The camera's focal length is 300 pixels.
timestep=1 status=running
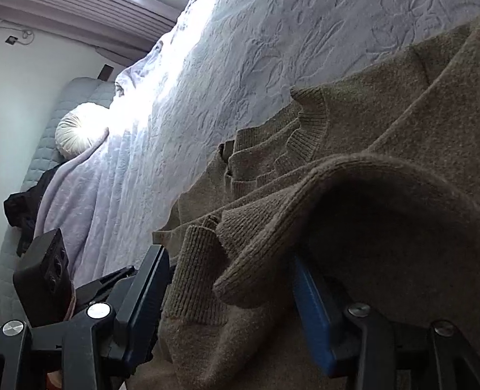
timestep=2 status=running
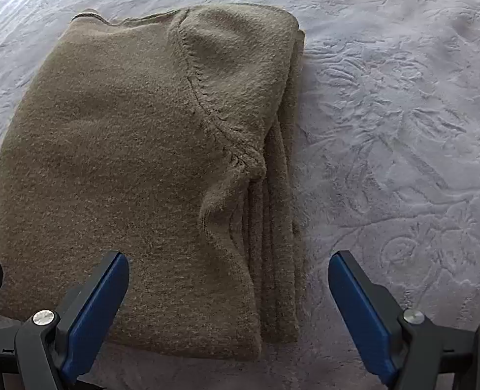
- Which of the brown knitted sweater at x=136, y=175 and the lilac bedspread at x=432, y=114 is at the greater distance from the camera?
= lilac bedspread
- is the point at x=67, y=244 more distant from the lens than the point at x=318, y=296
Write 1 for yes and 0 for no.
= 0
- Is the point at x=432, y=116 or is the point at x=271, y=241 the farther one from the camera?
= point at x=432, y=116
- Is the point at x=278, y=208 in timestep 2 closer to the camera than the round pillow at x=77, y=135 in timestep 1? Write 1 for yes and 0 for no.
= 1
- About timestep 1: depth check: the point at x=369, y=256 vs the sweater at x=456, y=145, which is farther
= point at x=369, y=256
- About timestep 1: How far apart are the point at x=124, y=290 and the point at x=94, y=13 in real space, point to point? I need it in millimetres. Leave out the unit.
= 2296
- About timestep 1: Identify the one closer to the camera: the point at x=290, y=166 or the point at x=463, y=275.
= point at x=463, y=275
